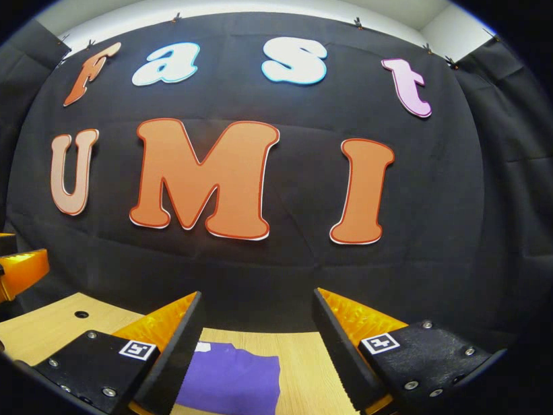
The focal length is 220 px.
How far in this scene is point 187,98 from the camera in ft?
1.43

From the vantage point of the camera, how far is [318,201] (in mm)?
500

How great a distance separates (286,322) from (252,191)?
0.46 metres

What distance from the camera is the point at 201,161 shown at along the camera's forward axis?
1.486ft

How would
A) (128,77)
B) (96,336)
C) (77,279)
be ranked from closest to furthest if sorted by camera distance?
1. (96,336)
2. (128,77)
3. (77,279)

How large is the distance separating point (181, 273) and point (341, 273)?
0.42 meters

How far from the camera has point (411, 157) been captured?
51.3 cm

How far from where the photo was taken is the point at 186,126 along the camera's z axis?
1.449 feet

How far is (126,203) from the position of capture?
45.7 cm

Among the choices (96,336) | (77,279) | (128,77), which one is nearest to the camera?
(96,336)

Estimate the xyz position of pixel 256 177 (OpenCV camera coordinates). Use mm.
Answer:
(-43, -74, 471)

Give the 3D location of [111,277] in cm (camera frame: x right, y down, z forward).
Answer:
(-50.2, 25.3, 49.5)

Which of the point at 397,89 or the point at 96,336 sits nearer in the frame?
the point at 96,336

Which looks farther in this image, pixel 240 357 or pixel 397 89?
pixel 397 89

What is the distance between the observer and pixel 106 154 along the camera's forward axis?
43.2 centimetres

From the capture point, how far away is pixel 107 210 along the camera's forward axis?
0.46 metres

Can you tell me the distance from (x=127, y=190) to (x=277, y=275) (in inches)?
17.93

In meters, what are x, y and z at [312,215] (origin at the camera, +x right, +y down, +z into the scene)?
(0.084, 0.021, 0.504)

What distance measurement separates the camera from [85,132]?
1.361 feet

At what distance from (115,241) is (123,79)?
0.55 meters

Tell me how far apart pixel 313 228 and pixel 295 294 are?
21.7cm

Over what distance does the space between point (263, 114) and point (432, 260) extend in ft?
2.38

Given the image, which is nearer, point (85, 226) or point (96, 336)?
point (96, 336)
